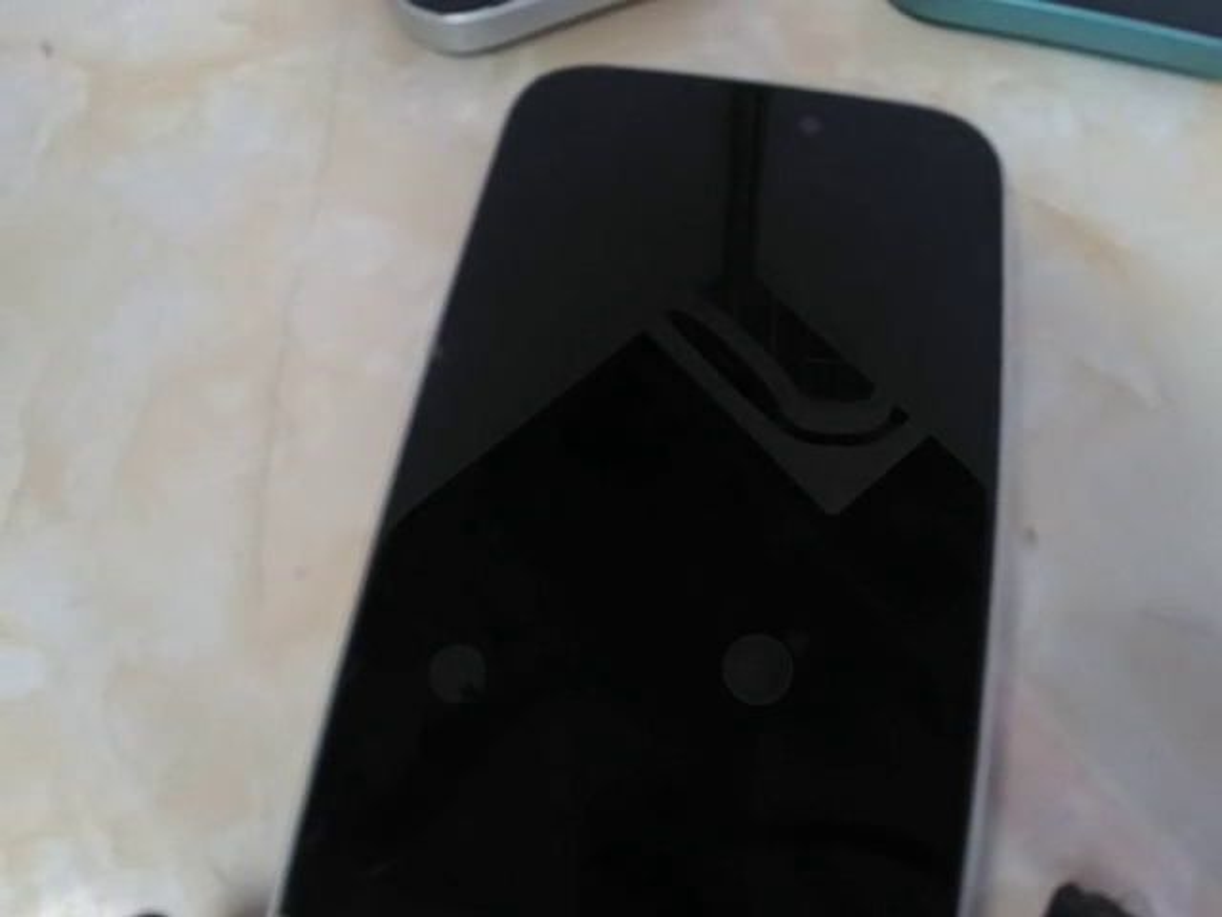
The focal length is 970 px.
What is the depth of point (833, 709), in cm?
9.9
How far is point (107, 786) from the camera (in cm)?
10.6
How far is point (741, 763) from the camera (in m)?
0.097
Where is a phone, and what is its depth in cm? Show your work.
Position in the image: (663, 669)
Edge pixels: (391, 487), (991, 538)
Size in the image = sqrt((991 - 391)^2 + (538 - 487)^2) = 602 px
Physical size ≈ 6.9 cm
Depth = focal length * physical size / size in the image = 970 * 6.9 / 602 = 11.1 cm
